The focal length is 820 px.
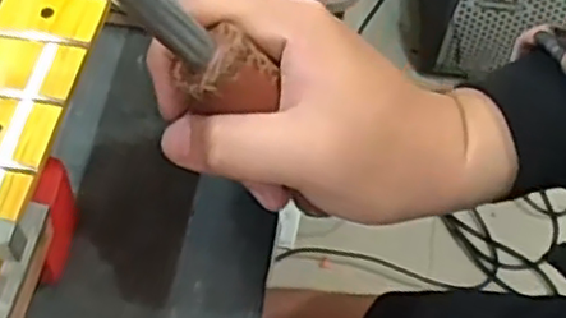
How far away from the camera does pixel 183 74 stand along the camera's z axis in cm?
31.8

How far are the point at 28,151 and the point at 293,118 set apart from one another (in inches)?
4.03

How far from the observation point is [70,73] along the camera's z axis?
33.8 cm

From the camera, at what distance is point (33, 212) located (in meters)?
0.321

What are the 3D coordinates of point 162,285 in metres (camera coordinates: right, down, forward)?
(-0.056, 0.058, 0.386)

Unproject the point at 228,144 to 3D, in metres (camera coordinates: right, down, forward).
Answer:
(-0.021, -0.005, 0.310)

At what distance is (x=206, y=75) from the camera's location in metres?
0.313

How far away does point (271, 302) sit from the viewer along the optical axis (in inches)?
22.98

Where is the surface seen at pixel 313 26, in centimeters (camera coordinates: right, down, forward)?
(1.2, -5.4, 33.0)

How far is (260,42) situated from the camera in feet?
1.071

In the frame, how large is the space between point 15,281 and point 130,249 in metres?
0.088

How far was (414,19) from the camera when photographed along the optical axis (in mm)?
1426

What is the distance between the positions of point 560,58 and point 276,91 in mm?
129

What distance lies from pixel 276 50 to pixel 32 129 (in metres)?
0.101

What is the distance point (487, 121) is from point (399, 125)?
0.047m

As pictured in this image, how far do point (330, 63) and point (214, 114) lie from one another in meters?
0.050

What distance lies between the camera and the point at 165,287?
1.266ft

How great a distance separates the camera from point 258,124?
0.313 meters
